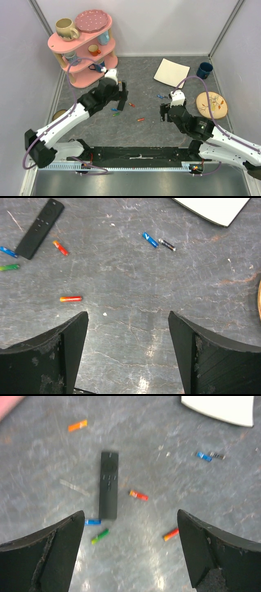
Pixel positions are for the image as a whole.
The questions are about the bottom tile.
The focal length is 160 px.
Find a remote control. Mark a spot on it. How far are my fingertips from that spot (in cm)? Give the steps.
Where the fingertips would meet: at (130, 515), depth ~ 14.9 cm
Remote control: at (108, 486), depth ~ 34.5 cm
Forward = object depth - fingertip depth = 34.5 - 14.9 = 19.6 cm
Right of the fingertips ~ -4.9 cm
Down from the fingertips ~ -3.7 cm
Distance = sqrt(forward**2 + right**2 + down**2) = sqrt(19.6**2 + (-4.9)**2 + (-3.7)**2) = 20.5 cm
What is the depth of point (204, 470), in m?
0.40
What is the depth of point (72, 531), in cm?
11.9
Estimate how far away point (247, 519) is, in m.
0.41
